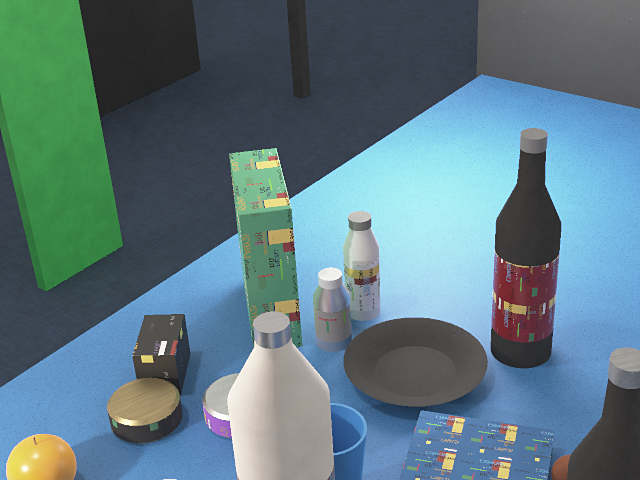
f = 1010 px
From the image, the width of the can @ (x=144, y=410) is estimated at 8.2 cm.
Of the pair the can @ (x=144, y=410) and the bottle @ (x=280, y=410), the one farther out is the can.
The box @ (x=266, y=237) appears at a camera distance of 121.6 cm.
